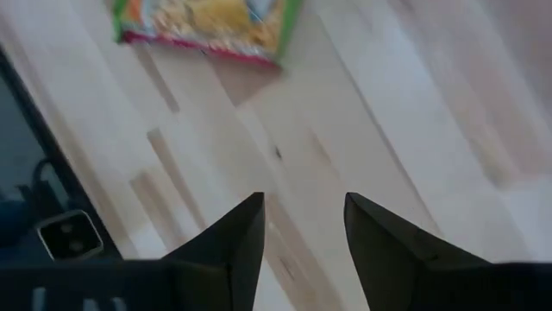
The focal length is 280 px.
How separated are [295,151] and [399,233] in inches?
5.80

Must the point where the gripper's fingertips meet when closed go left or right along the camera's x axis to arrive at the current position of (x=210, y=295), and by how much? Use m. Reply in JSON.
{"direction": "left", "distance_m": 0.022}

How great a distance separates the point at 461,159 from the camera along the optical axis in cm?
18.6

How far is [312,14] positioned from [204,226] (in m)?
0.192

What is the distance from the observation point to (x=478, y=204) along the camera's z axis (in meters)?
0.187

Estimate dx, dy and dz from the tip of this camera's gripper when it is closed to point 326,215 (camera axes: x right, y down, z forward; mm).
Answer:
(26, 27, 106)

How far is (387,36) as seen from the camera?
188 millimetres

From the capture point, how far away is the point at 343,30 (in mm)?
195

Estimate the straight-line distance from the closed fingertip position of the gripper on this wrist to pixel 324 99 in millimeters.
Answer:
115

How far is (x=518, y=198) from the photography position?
7.12 inches

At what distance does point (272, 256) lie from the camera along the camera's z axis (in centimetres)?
23.2

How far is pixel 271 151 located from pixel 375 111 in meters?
0.083

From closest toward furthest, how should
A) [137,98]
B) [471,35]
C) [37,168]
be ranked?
1. [471,35]
2. [137,98]
3. [37,168]

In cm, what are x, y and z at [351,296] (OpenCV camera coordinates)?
(5.7, 11.1, 21.9)

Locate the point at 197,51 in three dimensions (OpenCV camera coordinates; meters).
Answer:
(-0.066, -0.085, 0.224)

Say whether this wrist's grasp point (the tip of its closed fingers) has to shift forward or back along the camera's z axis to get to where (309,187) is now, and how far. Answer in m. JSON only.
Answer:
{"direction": "forward", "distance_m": 0.107}

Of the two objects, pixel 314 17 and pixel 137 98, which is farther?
pixel 137 98

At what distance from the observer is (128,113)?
24.9 centimetres

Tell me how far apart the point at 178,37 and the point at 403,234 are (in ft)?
0.654

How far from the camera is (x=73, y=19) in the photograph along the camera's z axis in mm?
251

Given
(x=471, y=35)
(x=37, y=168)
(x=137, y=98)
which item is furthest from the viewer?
(x=37, y=168)

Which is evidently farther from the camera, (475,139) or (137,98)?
(137,98)

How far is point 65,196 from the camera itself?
26.4 cm

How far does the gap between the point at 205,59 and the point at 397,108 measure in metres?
0.151

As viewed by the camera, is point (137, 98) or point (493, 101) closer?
point (493, 101)

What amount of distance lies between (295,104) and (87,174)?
0.217 m

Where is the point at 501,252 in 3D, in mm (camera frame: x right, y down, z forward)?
(151, 65, 188)
